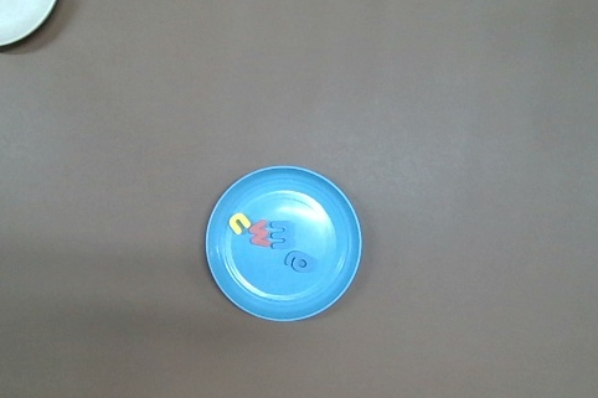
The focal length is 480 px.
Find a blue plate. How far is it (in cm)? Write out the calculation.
Position in the image: (288, 293)
Edges: (205, 243), (361, 243)
Apparent span = 361 - 205 = 156 px
Real span ≈ 19.8 cm
Depth = focal length * real span / apparent span = 480 * 19.8 / 156 = 60.9 cm
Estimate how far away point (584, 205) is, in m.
0.61
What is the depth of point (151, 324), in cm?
64.5
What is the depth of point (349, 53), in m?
0.61
